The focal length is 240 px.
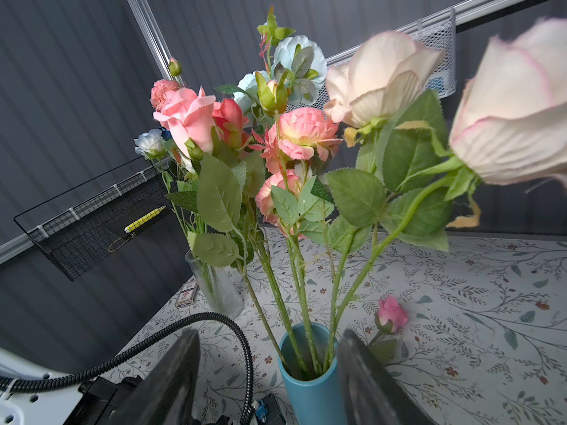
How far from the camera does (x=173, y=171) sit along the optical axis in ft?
1.85

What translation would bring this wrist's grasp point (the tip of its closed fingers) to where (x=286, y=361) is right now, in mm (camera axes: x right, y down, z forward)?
(10, 115, 189)

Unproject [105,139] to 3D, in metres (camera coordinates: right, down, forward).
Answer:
(-0.540, -0.206, 0.684)

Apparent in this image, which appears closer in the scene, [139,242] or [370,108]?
[370,108]

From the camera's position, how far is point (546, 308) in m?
0.44

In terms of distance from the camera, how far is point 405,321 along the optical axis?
0.47 m

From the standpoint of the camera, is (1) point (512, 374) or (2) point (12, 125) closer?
(1) point (512, 374)

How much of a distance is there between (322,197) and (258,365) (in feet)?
1.46

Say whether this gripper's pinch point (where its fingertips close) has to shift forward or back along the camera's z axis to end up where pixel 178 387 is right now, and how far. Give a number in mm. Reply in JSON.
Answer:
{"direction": "back", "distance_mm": 27}

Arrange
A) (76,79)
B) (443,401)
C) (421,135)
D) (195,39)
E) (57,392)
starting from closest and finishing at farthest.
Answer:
1. (421,135)
2. (57,392)
3. (443,401)
4. (76,79)
5. (195,39)

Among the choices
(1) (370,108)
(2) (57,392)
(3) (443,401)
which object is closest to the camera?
(1) (370,108)

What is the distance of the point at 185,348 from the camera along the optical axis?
0.08m

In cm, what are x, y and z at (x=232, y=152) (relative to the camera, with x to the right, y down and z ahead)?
(-5.8, -6.3, 26.2)

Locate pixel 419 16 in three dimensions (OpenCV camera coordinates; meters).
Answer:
(0.263, -0.356, 0.471)

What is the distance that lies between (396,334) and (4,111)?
983mm

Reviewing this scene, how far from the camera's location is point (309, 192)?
0.755 ft

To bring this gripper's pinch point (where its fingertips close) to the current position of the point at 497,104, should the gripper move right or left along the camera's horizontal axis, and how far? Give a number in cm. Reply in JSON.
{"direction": "right", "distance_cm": 9.9}

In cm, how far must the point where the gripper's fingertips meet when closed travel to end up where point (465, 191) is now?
13.2

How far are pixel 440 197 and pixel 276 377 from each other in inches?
18.17

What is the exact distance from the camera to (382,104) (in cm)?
16.9

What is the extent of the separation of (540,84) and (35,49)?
927 millimetres

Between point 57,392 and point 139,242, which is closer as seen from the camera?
point 57,392

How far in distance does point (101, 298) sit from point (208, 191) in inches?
28.59

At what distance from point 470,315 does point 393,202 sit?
0.43 m

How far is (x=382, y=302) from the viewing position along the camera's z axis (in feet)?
1.60

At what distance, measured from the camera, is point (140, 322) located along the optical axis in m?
0.78

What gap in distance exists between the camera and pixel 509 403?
35.6 cm
